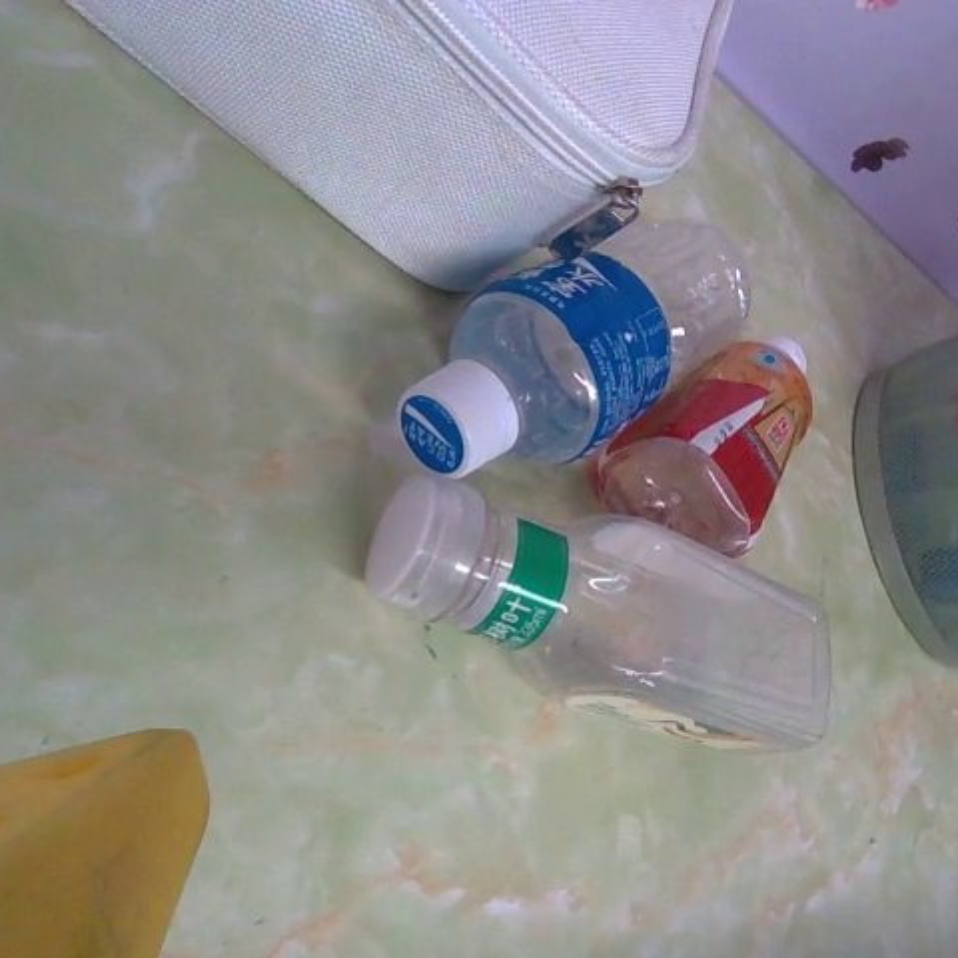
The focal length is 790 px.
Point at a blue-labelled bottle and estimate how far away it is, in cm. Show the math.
Pixel: (567, 348)
Opposite edges: (539, 265), (610, 437)
Apparent size = √((610 − 539)² + (437 − 265)²) = 186 px
Actual size ≈ 5.9 cm
Distance = focal length × actual size ÷ apparent size = 790 × 5.9 ÷ 186 = 25.1 cm
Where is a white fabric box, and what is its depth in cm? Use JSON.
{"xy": [456, 128], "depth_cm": 21.6}
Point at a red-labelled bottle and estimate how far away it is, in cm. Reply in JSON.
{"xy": [695, 468], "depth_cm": 27.8}
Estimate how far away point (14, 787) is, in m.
0.07
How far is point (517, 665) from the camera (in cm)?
26.2
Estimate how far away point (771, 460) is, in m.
0.30
